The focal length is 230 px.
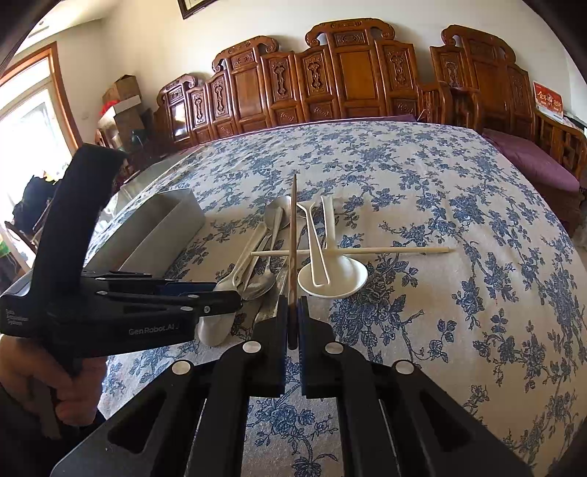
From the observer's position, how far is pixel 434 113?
64.2 cm

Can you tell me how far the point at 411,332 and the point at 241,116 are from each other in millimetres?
1580

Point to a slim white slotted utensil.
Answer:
(315, 250)

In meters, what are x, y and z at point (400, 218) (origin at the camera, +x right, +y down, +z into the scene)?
(0.122, -0.033, 0.234)

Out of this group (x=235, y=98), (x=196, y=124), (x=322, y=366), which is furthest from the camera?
(x=196, y=124)

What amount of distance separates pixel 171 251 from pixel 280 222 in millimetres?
147

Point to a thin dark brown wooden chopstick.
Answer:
(292, 235)

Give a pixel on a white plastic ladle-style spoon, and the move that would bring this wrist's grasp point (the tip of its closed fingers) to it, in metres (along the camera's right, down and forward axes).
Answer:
[341,279], offset (0.038, -0.011, 0.046)

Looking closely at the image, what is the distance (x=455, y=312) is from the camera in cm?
13.9

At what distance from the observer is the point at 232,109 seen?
1.319 m

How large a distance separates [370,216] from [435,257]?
0.091 meters

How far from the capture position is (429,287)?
0.163m

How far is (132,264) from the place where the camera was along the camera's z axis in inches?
8.17

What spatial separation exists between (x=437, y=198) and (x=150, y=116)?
238.1 centimetres

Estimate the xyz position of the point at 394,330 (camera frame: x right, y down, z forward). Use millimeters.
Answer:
(75, 61, 146)

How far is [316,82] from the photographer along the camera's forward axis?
3.454ft

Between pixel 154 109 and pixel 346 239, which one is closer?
pixel 346 239

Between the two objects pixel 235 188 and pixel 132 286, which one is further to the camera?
pixel 235 188

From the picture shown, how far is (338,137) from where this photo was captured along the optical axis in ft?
1.620

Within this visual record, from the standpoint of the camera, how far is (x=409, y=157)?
0.346 metres

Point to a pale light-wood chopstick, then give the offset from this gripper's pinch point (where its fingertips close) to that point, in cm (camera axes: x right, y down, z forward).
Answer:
[396,250], offset (9.8, -3.4, 7.0)
